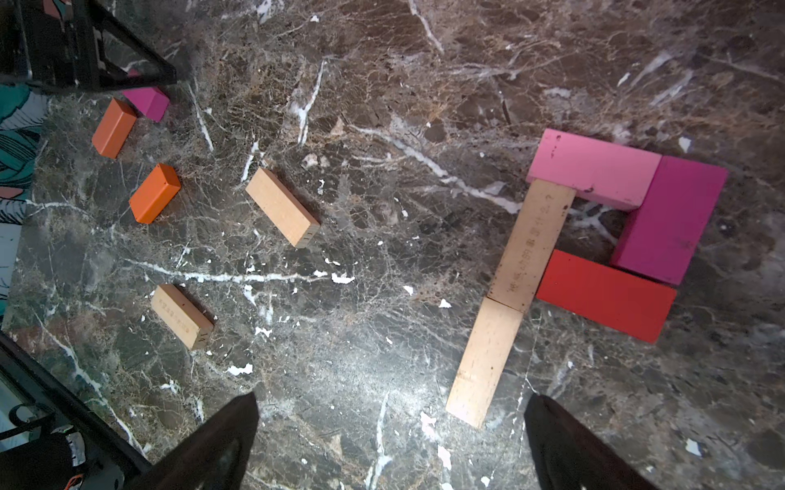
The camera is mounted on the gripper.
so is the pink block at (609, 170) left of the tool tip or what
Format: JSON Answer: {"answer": false}
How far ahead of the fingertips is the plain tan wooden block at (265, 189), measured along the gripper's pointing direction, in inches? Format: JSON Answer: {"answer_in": 6.9}
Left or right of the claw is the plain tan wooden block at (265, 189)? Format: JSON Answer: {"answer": "left"}
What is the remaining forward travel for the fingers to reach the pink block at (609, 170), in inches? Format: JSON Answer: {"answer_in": 3.8}
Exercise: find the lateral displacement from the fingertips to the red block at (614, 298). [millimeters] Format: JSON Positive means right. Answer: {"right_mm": 124}
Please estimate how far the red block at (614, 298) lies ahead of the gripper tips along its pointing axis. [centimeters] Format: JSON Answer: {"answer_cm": 6.4}
